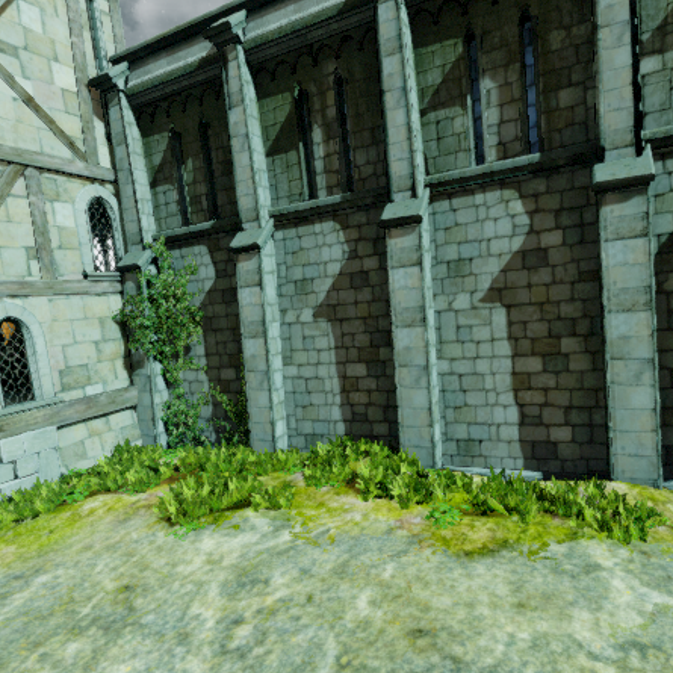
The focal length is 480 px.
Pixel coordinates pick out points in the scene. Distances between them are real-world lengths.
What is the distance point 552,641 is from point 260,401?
7858 mm

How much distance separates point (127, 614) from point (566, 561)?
17.6ft

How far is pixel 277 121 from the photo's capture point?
11.0m

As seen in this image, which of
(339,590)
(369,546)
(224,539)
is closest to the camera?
(339,590)

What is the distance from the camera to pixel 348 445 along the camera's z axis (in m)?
9.98

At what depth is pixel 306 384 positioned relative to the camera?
1098cm

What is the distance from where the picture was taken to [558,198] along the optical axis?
329 inches

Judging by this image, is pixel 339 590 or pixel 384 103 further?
pixel 384 103

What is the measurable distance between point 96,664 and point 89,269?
9.40 m

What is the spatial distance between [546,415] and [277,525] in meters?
5.06

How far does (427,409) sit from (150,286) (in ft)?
26.0

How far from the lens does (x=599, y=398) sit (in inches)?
317

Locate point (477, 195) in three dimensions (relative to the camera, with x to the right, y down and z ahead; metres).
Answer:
(2.67, -2.63, 9.05)

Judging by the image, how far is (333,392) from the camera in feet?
34.9

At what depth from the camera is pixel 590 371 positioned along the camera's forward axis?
320 inches

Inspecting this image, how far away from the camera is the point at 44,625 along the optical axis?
6119 mm

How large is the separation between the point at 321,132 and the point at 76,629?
9.58 metres

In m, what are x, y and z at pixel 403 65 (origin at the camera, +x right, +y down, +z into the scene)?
(1.27, -5.00, 9.11)

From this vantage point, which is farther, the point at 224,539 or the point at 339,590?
the point at 224,539

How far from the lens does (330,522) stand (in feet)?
23.4

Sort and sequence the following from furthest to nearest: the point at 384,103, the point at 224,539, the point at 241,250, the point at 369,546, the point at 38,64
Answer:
the point at 38,64 → the point at 241,250 → the point at 384,103 → the point at 224,539 → the point at 369,546

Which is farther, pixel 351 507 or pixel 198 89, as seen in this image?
pixel 198 89

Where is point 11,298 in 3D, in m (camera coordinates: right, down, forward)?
(-6.82, -0.77, 10.78)
